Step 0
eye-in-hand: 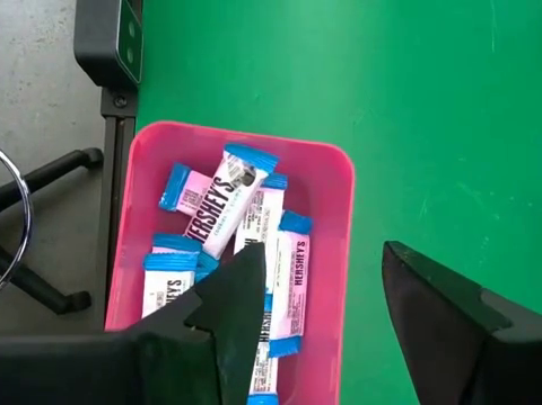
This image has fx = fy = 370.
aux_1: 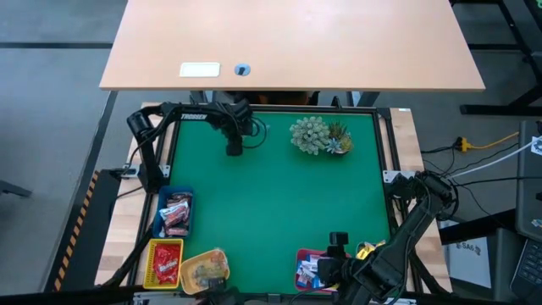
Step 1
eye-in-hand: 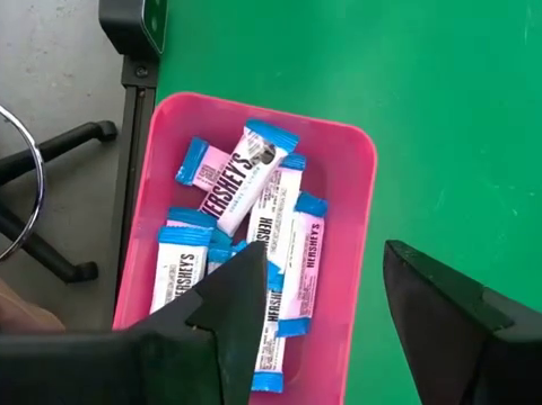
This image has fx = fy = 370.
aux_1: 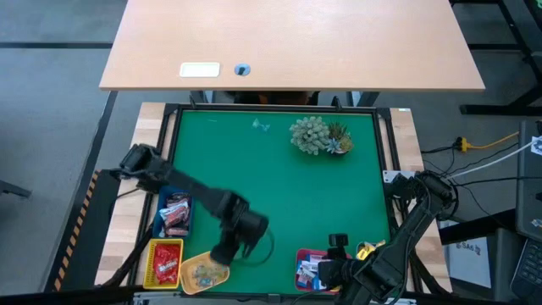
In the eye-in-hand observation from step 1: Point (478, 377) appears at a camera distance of 6.1 centimeters.
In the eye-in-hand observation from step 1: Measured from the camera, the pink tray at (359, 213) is 21.7 centimeters away.
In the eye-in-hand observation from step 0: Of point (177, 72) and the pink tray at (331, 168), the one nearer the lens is the pink tray at (331, 168).
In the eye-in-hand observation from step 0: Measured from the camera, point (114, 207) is 26.4 centimeters away.
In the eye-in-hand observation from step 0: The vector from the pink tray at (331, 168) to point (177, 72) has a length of 14.0 centimeters.
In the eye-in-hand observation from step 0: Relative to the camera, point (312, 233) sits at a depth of 26.7 centimeters.
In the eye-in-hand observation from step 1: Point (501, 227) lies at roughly 28.6 centimeters from the camera.
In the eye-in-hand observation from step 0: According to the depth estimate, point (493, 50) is 31.1 centimeters from the camera.
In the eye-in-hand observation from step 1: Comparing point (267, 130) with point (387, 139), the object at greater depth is point (387, 139).
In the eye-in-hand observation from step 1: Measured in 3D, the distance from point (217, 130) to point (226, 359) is 19.8 centimeters.
